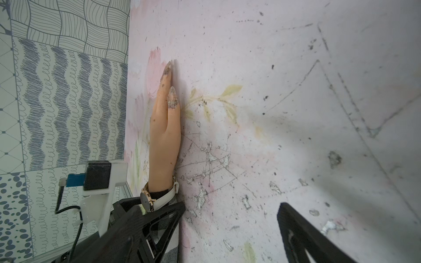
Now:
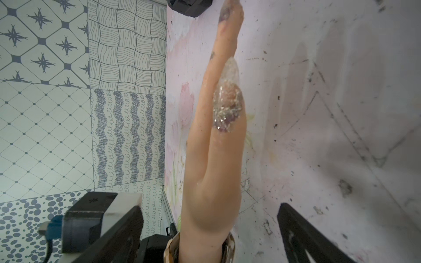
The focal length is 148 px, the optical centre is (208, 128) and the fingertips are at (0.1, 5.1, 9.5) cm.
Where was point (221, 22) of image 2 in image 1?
out of view
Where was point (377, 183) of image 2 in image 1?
[367, 152]
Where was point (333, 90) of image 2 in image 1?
[336, 58]
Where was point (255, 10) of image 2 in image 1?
out of view
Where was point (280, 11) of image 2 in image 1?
out of view
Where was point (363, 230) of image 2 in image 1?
[346, 197]
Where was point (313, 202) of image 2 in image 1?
[299, 175]
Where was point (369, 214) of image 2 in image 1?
[355, 182]
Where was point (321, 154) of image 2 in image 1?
[314, 126]
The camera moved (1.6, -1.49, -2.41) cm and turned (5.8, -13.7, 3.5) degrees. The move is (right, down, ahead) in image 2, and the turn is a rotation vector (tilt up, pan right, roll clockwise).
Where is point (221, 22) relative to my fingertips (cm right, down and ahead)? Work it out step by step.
In image 1: out of view, so can't triangulate
Depth by eye ≈ 10.0 cm
Right of the camera ≈ 0.9 cm
Down from the camera ≈ -6.7 cm
Offset = (right, down, depth) - fingertips = (0.9, -6.7, 10.0) - (0.1, 5.1, 9.5) = (0.8, -11.8, 0.5) cm
Would closing now pinch that exact spot? no
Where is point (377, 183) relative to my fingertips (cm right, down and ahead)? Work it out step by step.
In image 1: (367, 152)
Lens distortion: small
Without the rotation = (367, 152) rotated by (-5.8, 13.7, -3.5) degrees = (481, 165)
Parallax in x = 481 - 377 = 104 px
Pixels from centre = 481 - 208 = 273 px
Depth = (focal length * move right - pixels from centre * move ahead) / parallax = (148 * 1.6 - 273 * (-2.41)) / 104 = (236.8 - (-657.93)) / 104 = 894.73 / 104 = 8.6 cm
Right of the camera ≈ 9.9 cm
Down from the camera ≈ 3.0 cm
Offset = (right, down, depth) - fingertips = (9.9, 3.0, 8.6) - (0.1, 5.1, 9.5) = (9.8, -2.1, -0.9) cm
Would closing now pinch that exact spot? no
